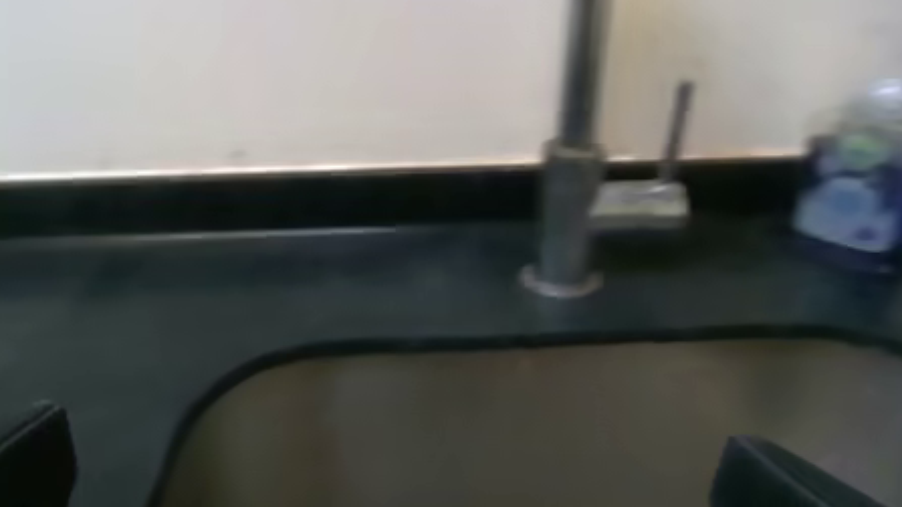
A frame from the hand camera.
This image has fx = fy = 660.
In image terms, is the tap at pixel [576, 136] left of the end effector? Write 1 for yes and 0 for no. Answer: 0
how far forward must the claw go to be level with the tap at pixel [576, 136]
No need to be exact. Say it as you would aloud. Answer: thirty-two centimetres
